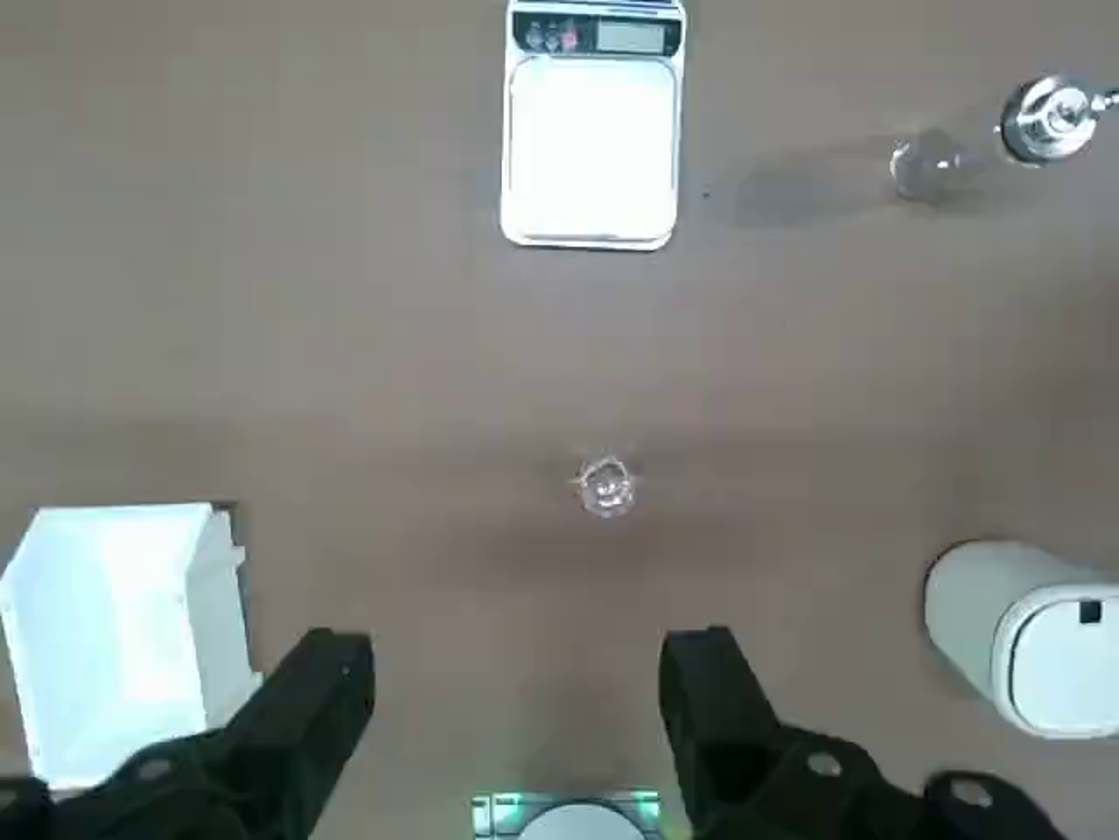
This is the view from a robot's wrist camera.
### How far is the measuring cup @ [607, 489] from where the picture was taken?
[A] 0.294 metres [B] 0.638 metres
[B] 0.638 metres

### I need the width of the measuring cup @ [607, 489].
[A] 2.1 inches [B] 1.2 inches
[A] 2.1 inches

